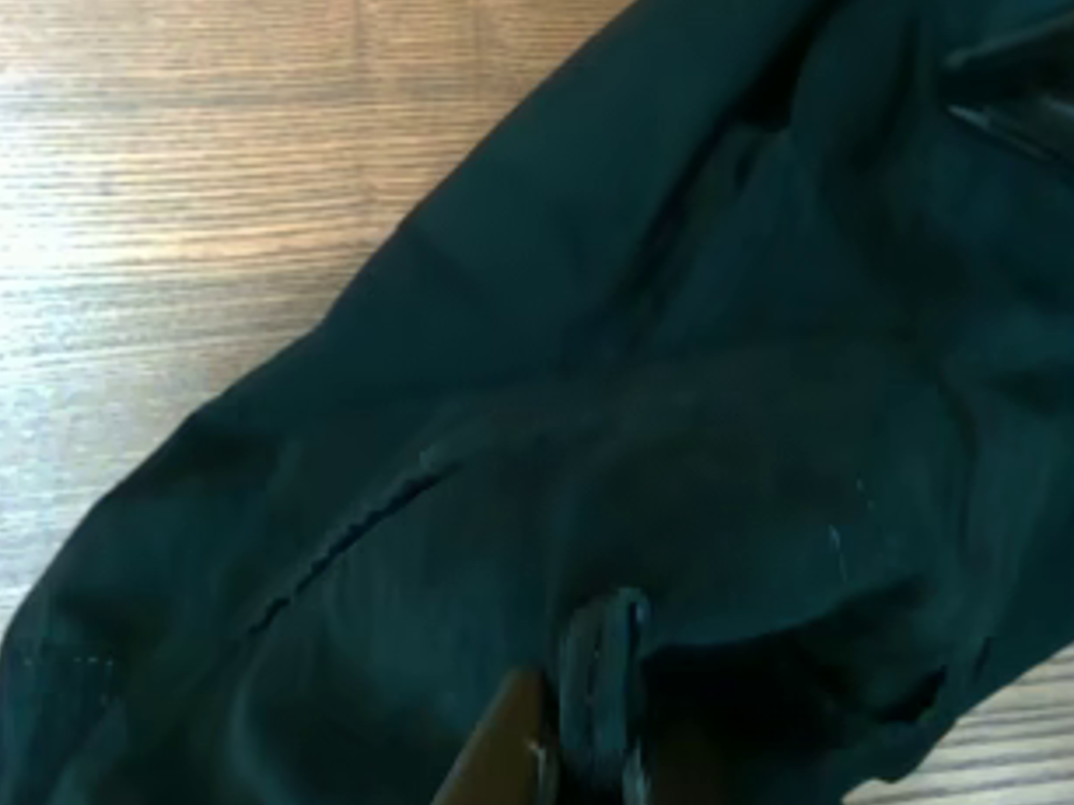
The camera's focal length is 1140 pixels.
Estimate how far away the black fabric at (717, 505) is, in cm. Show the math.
True size ≈ 23.4 cm
Edges: (427, 199), (937, 737)
Size in pixels = √((937 - 427)² + (737 - 199)²) = 741 px
Depth = focal length × true size / size in pixels = 1140 × 23.4 / 741 = 36.0 cm
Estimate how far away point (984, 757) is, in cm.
38.0
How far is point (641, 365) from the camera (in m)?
0.351
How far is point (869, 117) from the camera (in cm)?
36.4
